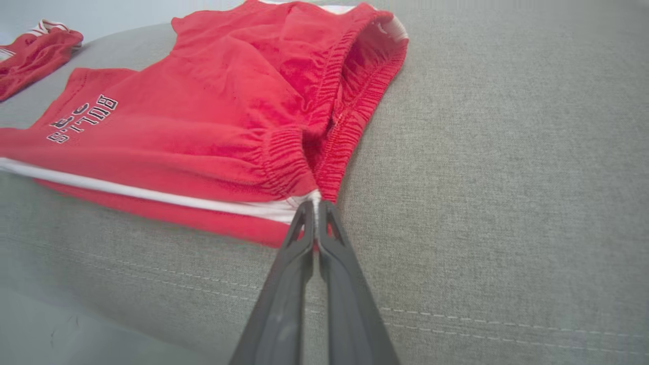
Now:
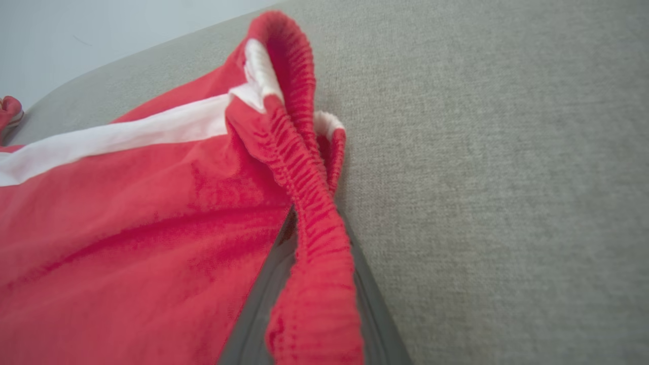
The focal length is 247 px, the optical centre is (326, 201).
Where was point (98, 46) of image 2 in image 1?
[126, 12]
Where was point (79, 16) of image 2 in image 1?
out of view
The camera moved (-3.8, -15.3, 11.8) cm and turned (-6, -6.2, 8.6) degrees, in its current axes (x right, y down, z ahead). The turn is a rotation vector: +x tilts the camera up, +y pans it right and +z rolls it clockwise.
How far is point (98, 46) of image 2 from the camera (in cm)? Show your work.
Same point in image 1: (126, 12)
Lens distortion: too large to triangulate
Estimated depth: about 55.4 cm
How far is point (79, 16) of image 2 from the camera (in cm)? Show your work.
Same point in image 1: out of view, so can't triangulate
Estimated depth: about 49.8 cm
